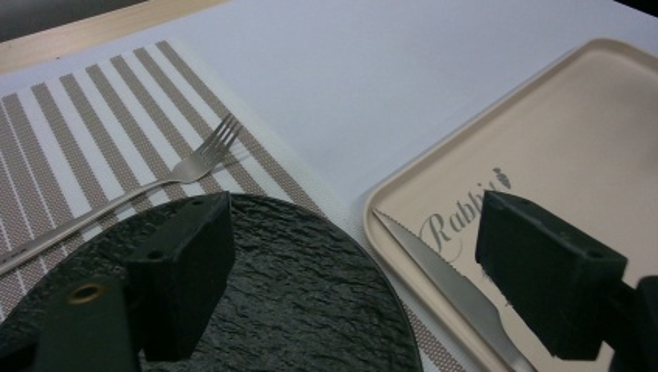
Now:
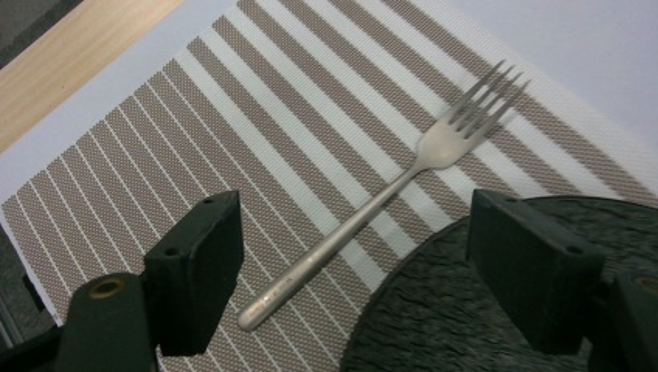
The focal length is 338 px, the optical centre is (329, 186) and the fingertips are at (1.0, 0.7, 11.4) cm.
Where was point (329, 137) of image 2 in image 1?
[112, 153]
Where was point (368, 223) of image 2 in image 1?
[114, 212]
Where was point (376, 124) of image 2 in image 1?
[150, 149]
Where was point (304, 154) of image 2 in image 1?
[87, 162]
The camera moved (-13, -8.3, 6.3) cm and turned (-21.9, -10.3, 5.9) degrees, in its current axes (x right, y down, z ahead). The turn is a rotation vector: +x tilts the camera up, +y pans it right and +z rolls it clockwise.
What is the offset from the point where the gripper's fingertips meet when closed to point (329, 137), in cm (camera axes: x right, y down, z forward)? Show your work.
Same point in image 1: (112, 153)
Lens distortion: small
Without the rotation = (112, 153) rotated by (21.9, 10.3, -5.9) degrees = (165, 42)
Shift in x = 165 - 329 = -164 px
Pixels from centre = 165 - 329 = -164 px
Depth = (focal length * move right - pixels from centre * move ahead) / shift = (338 * (-13) - (-164) * 6.3) / (-164) = (-4394 - (-1033.2)) / (-164) = -3360.8 / (-164) = 20.5 cm
Right of the camera = (x - centre x) * depth / focal length = (329 - 329) * 20.5 / 338 = 0.0 cm
Down from the camera = (y - centre y) * depth / focal length = (137 - 186) * 20.5 / 338 = -3.0 cm
From the fingertips = (right, down, depth) - fingertips = (0.0, -3.0, 20.5) - (1.0, 0.7, 11.4) = (-1.0, -3.7, 9.1) cm
Between the fingers? no
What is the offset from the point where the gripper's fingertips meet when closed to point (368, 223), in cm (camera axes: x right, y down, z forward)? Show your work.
Same point in image 1: (114, 212)
Lens distortion: small
Without the rotation = (114, 212) rotated by (21.9, 10.3, -5.9) degrees = (184, 101)
Shift in x = 184 - 368 = -184 px
Pixels from centre = 184 - 329 = -145 px
Depth = (focal length * move right - pixels from centre * move ahead) / shift = (338 * (-13) - (-145) * 6.3) / (-184) = (-4394 - (-913.5)) / (-184) = -3480.5 / (-184) = 18.9 cm
Right of the camera = (x - centre x) * depth / focal length = (368 - 329) * 18.9 / 338 = 2.2 cm
Down from the camera = (y - centre y) * depth / focal length = (223 - 186) * 18.9 / 338 = 2.1 cm
From the fingertips = (right, down, depth) - fingertips = (2.2, 2.1, 18.9) - (1.0, 0.7, 11.4) = (1.2, 1.4, 7.5) cm
Between the fingers? no
